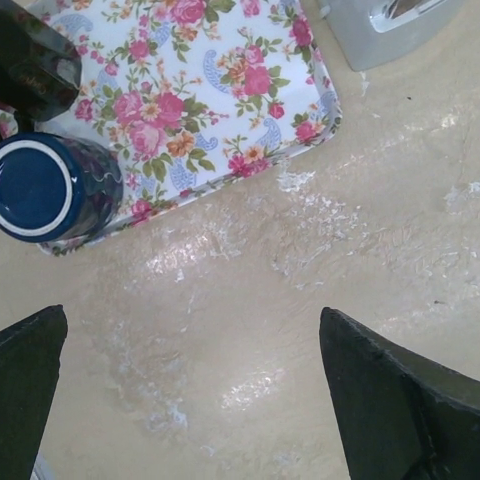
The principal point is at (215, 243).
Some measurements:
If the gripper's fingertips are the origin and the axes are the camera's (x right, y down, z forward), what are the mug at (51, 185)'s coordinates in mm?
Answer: (-113, -67, 168)
